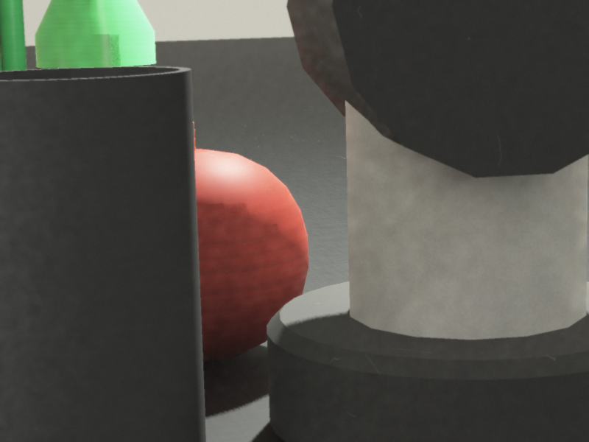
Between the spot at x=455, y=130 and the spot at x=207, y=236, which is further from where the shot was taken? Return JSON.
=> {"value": "spot at x=207, y=236"}
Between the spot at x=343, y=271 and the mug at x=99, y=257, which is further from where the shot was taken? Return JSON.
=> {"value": "spot at x=343, y=271"}
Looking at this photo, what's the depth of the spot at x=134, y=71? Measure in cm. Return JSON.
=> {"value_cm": 38.1}
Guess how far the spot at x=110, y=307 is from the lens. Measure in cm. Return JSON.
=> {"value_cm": 33.4}
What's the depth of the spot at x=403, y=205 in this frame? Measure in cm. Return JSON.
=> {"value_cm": 35.2}
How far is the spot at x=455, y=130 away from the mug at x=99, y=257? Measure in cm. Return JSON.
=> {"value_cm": 9.5}
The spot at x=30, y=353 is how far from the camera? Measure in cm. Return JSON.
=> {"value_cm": 33.4}
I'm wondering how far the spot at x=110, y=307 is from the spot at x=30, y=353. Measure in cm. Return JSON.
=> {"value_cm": 2.4}
